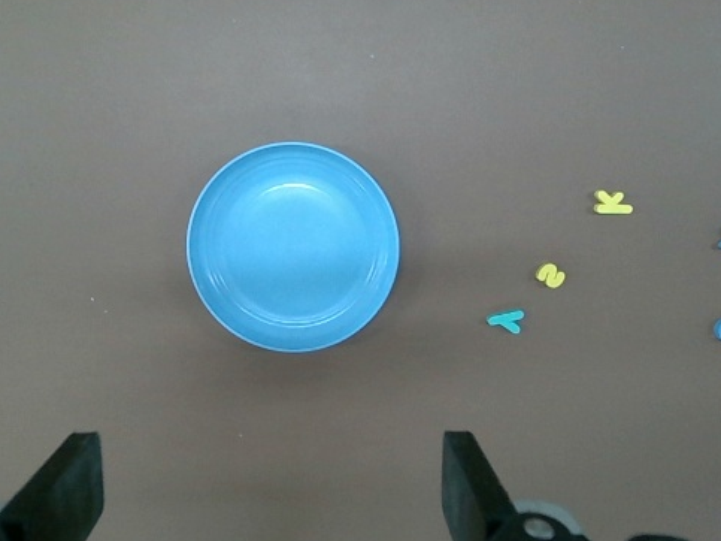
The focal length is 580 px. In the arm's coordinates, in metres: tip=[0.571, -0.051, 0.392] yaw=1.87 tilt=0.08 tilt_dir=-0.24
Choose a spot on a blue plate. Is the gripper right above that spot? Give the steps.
Blue plate: at (294, 230)
Spot straight below the gripper: (316, 228)
Gap right in the image ≈ -0.021 m
Gap up in the image ≈ -0.002 m
Image right, in the arm's axes = (cos(yaw), sin(yaw)) = (cos(1.87), sin(1.87)) = (-0.295, 0.956)
Image up, in the arm's axes = (-sin(yaw), cos(yaw)) = (-0.956, -0.295)
Move = gap right * image right + gap up * image up = -0.021 * (-0.295, 0.956) + (-0.002) * (-0.956, -0.295) = (0.008, -0.019) m
Goal = tip + move = (0.571, -0.051) + (0.008, -0.019) = (0.579, -0.070) m
Length of the move = sqrt(0.008^2 + (-0.019)^2) = 0.021 m
Lined up (within 0.02 m)? 0.021 >= 0.02, so no
